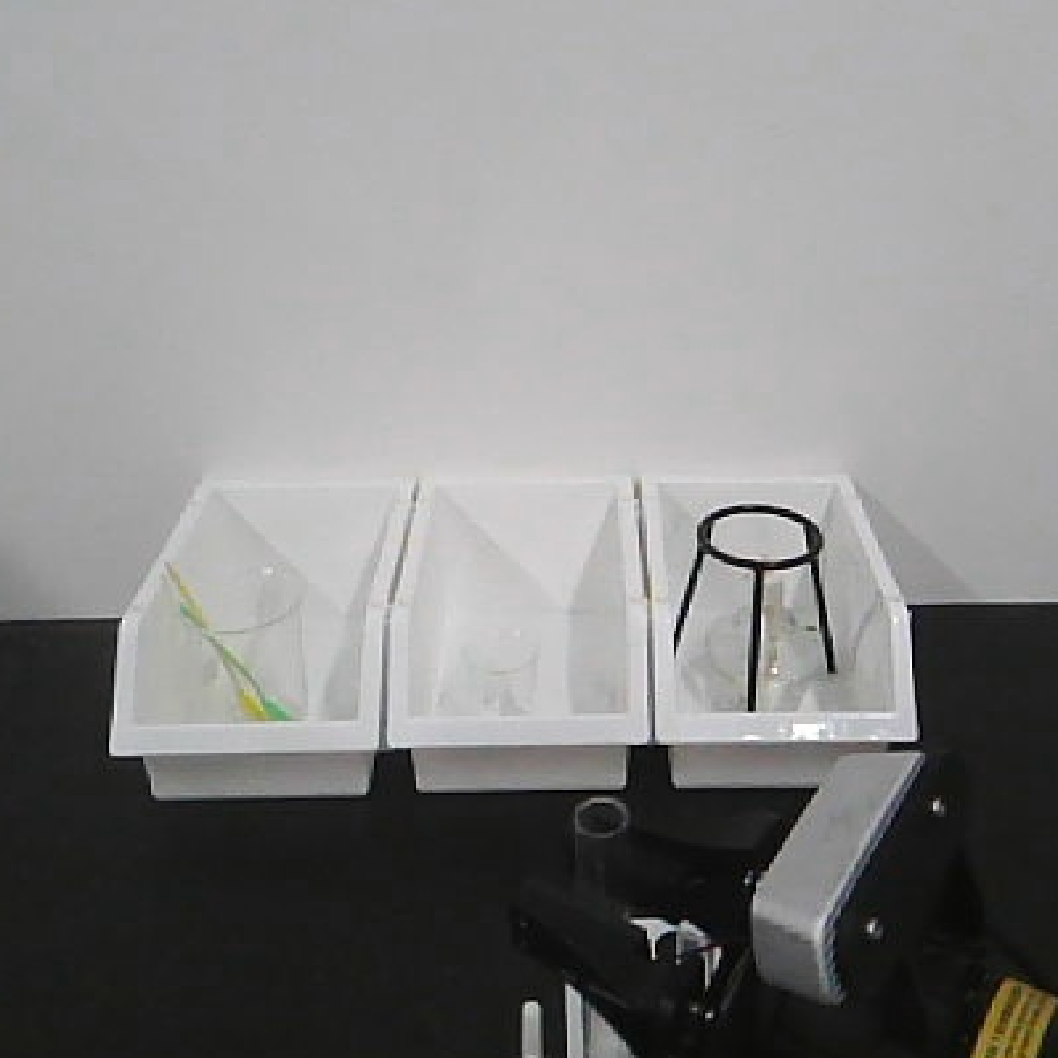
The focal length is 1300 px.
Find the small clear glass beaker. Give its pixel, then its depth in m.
(507, 658), 0.917 m
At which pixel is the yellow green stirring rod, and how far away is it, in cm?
(258, 701), 86.2 cm
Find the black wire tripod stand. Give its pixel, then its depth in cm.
(762, 539), 95.7 cm
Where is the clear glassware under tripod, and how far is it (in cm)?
(711, 661), 92.0 cm
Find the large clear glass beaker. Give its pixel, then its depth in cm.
(250, 616), 95.7 cm
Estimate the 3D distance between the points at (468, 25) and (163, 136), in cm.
21.2
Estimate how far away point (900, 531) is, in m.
0.972
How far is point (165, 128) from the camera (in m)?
0.846
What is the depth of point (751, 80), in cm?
84.2
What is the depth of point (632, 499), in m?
0.926
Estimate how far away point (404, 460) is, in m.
0.941
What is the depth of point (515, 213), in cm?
87.3
